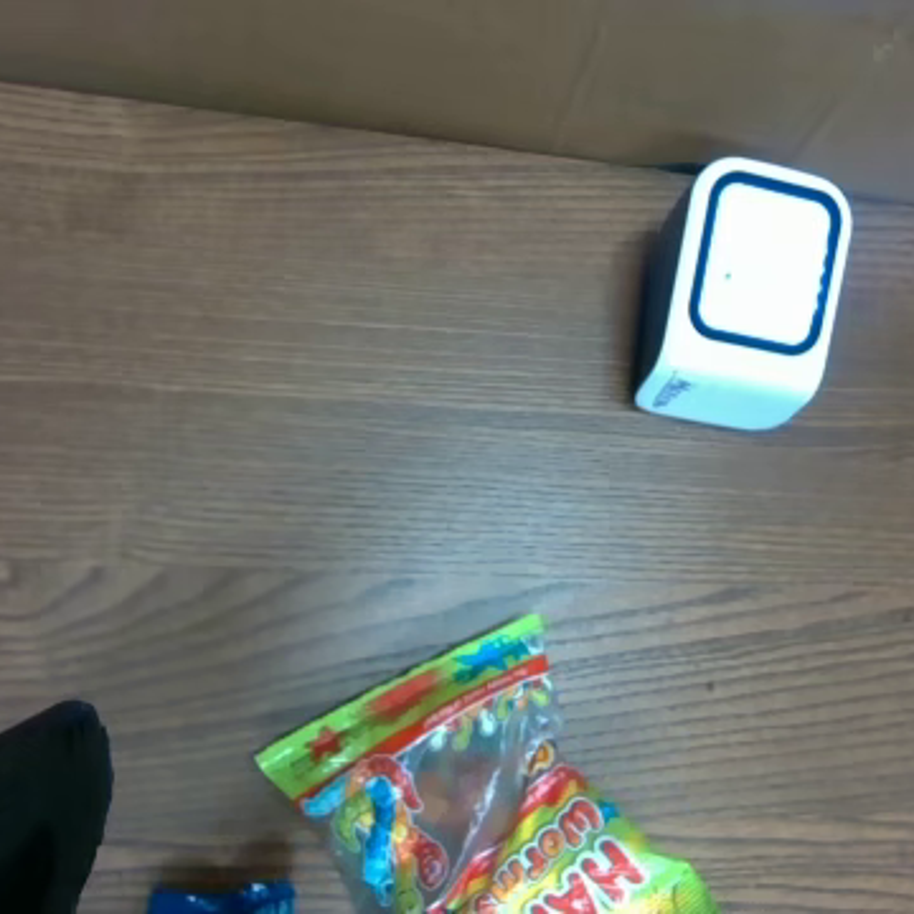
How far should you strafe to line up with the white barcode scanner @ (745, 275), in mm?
right: 108 mm
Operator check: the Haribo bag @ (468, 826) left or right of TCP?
left
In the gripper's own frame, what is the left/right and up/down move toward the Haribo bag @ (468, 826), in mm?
left: 27 mm; down: 230 mm
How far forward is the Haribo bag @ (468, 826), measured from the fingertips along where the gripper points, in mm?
roughly 181 mm
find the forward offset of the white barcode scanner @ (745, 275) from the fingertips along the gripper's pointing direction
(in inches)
roughly 13.5 in
